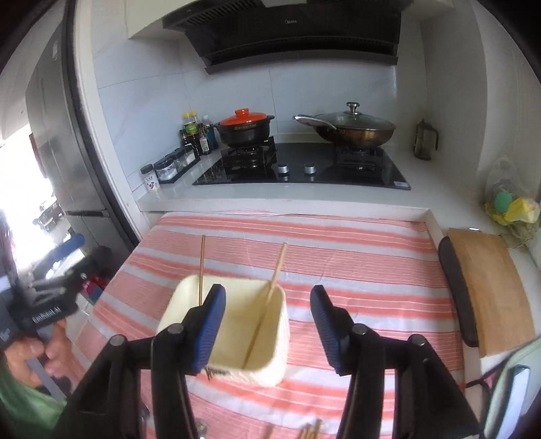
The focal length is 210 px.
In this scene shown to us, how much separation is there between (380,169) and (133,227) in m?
0.991

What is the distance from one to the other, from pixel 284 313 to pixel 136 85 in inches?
38.85

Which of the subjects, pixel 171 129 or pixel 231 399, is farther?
pixel 171 129

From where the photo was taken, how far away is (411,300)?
32.6 centimetres

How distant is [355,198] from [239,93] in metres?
0.820

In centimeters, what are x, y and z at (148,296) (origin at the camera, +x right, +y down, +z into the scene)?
(-28.3, 15.1, 42.4)

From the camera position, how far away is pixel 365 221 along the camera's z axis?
52.3cm

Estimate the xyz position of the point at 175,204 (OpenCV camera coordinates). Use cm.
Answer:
(-32.2, -10.2, 67.8)

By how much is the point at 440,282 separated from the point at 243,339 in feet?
1.428

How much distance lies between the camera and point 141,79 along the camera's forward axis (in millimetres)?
591

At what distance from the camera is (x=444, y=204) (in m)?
0.449

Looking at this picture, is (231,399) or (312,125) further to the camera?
(312,125)

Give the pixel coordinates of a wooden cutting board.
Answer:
[487, 287]

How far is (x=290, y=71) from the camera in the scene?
0.763 meters

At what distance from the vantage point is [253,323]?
1.125 ft

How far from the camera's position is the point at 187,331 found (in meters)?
0.078

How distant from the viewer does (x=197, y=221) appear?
632 millimetres

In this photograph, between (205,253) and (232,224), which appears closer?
(205,253)
